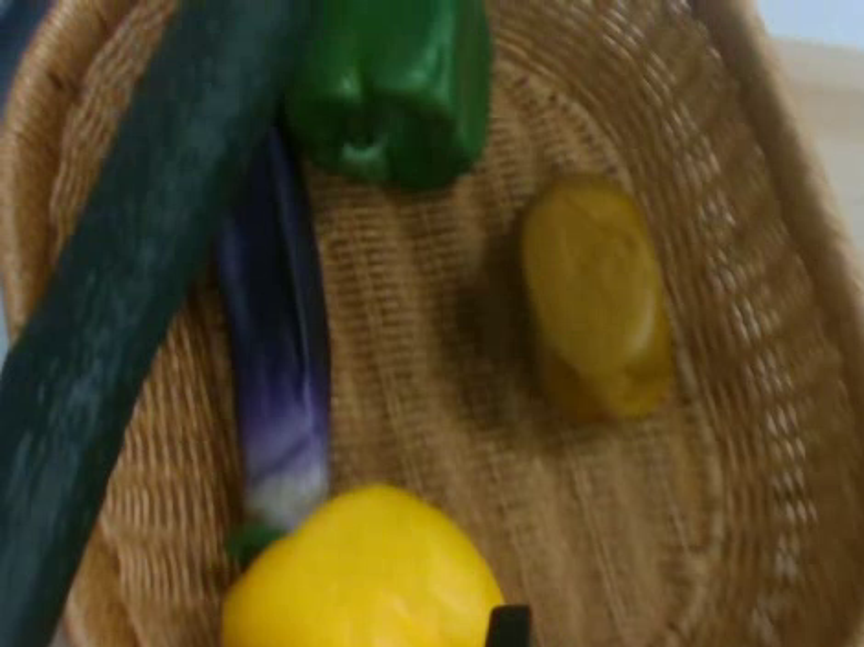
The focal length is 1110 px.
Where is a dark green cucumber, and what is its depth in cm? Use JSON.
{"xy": [210, 87], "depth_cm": 34.3}
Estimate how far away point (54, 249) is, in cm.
35.6
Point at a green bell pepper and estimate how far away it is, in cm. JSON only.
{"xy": [390, 90], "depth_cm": 38.0}
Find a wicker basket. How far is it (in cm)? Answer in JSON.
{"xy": [704, 552], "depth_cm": 38.2}
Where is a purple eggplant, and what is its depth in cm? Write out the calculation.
Pixel: (267, 252)
Opposite edges: (231, 334), (326, 323)
Apparent size = sqrt((326 - 231)**2 + (334 - 323)**2) = 96 px
True size ~ 3.2 cm
Depth = focal length * true size / apparent size = 1110 * 3.2 / 96 = 37.0 cm
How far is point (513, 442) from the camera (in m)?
0.390
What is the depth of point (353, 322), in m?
0.400
